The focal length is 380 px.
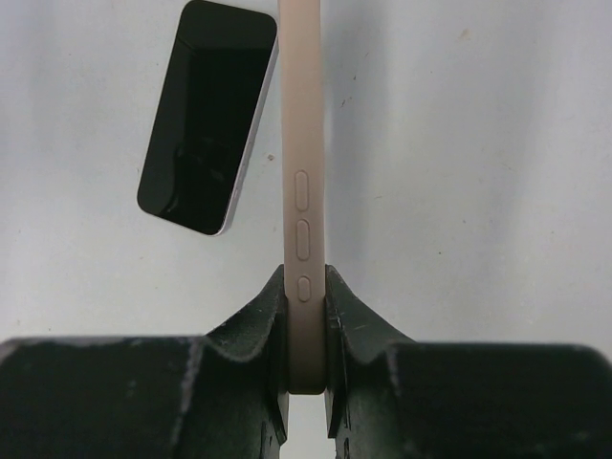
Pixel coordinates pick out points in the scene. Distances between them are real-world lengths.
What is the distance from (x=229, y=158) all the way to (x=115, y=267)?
0.126 meters

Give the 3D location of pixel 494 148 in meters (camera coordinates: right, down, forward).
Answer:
(0.103, -0.047, 0.208)

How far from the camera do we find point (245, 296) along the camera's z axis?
0.838 feet

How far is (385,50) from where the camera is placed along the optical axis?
0.218 m

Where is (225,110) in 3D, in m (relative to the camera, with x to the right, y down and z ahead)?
(-0.055, -0.079, 0.241)

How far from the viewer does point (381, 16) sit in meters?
0.217

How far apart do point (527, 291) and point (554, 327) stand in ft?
0.082

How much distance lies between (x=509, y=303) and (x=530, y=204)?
0.058 meters

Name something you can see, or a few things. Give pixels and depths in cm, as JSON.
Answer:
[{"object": "tabletop", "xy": [479, 143], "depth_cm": 21.0}, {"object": "empty phone case", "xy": [303, 116], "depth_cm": 11.4}]

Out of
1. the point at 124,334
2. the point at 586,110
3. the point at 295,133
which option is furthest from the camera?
the point at 124,334

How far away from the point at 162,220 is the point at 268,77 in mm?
123

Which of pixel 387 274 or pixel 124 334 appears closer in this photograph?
pixel 387 274

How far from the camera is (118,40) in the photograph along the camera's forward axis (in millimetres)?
262

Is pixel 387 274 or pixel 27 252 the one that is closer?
pixel 387 274

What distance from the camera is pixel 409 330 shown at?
22.9cm

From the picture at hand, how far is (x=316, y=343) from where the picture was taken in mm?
112

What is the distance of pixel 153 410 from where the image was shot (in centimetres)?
3.1

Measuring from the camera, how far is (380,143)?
0.224 meters
